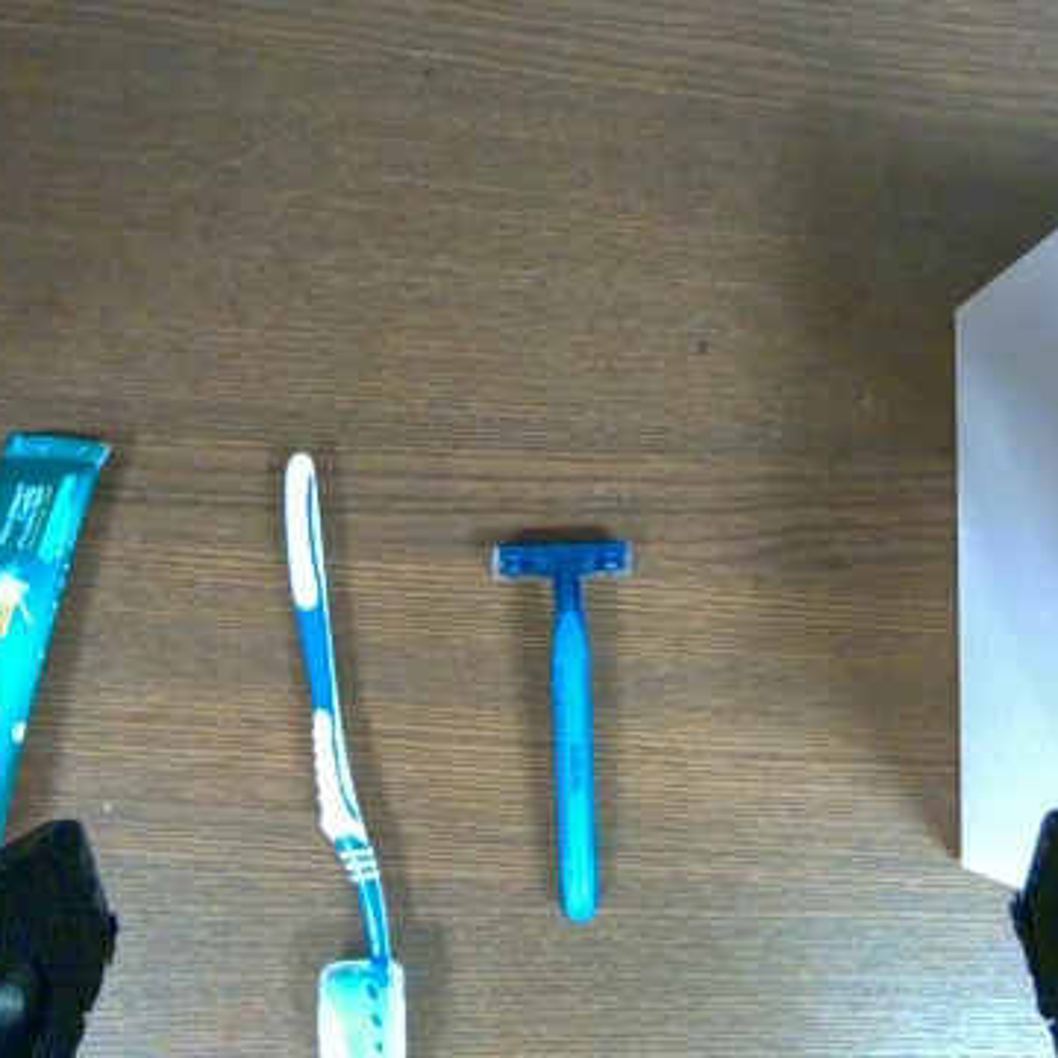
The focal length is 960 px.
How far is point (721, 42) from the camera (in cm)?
34.8
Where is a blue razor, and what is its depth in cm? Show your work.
Location: (565, 562)
Endpoints: (562, 545), (562, 906)
Size in pixels = 906 - 545 = 361 px
Physical size ≈ 10.9 cm
Distance = focal length × physical size / size in pixels = 960 × 10.9 / 361 = 29.0 cm
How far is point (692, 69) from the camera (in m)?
0.345
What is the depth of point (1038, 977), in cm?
9.4
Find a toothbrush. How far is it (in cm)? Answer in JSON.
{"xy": [365, 985], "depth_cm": 27.1}
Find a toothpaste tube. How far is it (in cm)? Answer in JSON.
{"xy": [51, 465], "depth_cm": 28.9}
